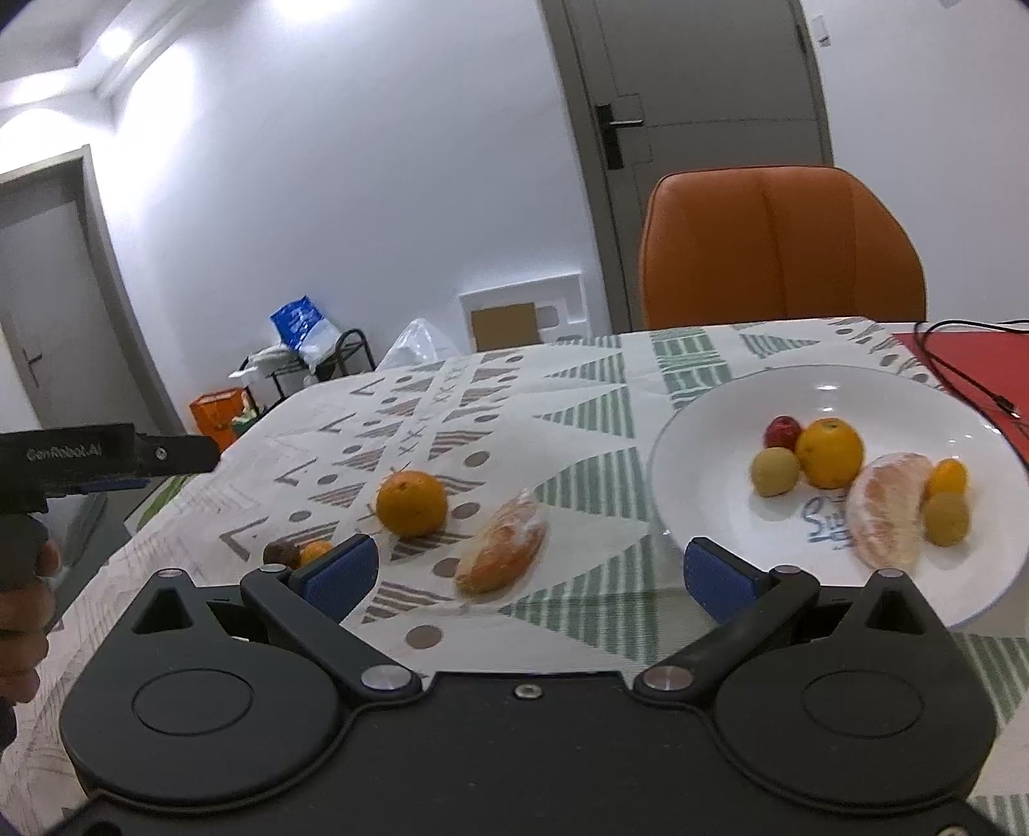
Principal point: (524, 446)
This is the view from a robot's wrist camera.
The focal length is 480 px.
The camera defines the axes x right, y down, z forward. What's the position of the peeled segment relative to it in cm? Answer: (16.6, 3.5, 17.8)
